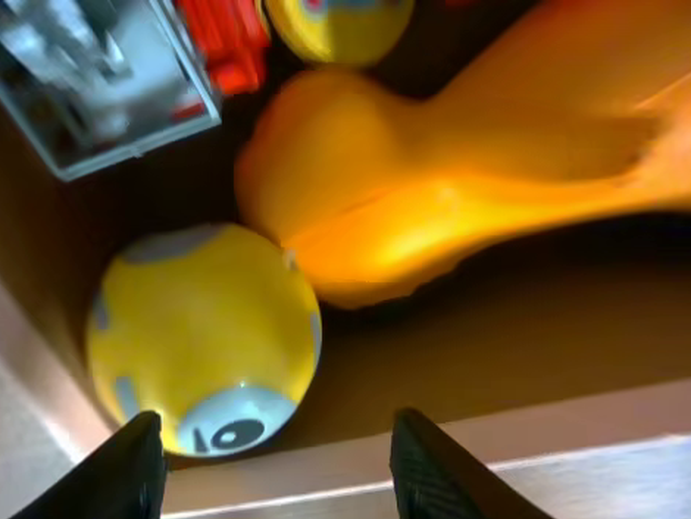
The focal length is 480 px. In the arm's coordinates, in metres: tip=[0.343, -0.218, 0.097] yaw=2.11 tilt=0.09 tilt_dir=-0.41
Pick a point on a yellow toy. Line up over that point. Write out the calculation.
Yellow toy: at (203, 324)
Spot straight below the gripper: (283, 372)
Gap right in the picture ≈ -0.018 m
Gap up in the picture ≈ 0.011 m
Picture right, in the arm's axes = (cos(yaw), sin(yaw)) = (cos(2.11), sin(2.11)) = (-0.513, 0.858)
Picture up, in the arm's axes = (-sin(yaw), cos(yaw)) = (-0.858, -0.513)
Move = gap right × picture right + gap up × picture up = -0.018 × (-0.513, 0.858) + 0.011 × (-0.858, -0.513) = (0.000, -0.021) m
New position = tip + move = (0.343, -0.218) + (0.000, -0.021) = (0.343, -0.239) m
Length of the move = √(0.000² + (-0.021)²) = 0.021 m
Lined up before moving (within 0.02 m)? 0.021 ≥ 0.02, so no
